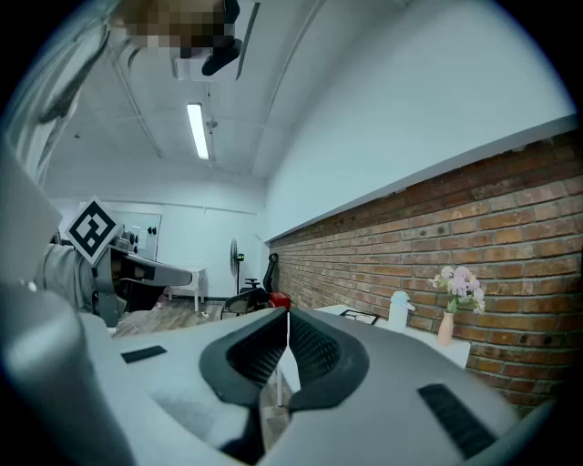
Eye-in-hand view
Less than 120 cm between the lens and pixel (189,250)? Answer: no
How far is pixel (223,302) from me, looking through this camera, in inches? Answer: about 105 in
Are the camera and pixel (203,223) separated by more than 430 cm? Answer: no
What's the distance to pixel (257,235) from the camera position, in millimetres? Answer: about 3251 mm
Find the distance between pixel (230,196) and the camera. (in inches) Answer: about 124 in
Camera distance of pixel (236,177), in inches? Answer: about 129 in
